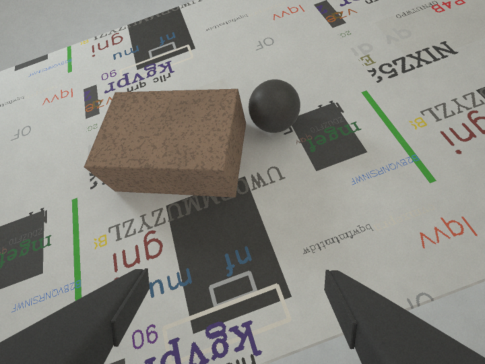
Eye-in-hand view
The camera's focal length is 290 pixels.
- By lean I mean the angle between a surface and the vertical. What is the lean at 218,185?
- Around 0°
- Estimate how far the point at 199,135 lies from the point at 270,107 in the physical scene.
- Around 7.7 cm
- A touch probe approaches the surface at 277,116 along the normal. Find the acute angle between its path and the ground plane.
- Around 27°
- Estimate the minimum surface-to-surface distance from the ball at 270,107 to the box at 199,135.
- Around 0.7 cm
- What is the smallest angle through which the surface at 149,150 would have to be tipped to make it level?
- Around 0°
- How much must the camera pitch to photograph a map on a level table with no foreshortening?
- Around 29°
